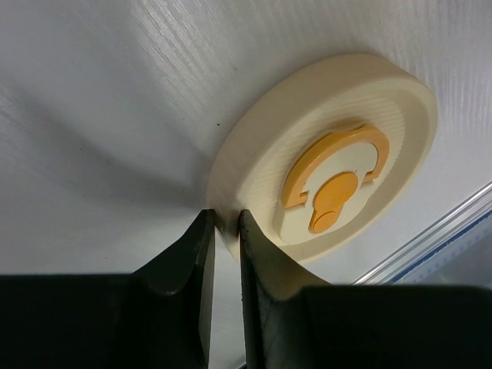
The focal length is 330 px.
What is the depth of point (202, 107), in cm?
11.8
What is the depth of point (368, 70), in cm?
12.1
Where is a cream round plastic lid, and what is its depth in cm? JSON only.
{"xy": [330, 146], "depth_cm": 13.0}
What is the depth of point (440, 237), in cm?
33.6
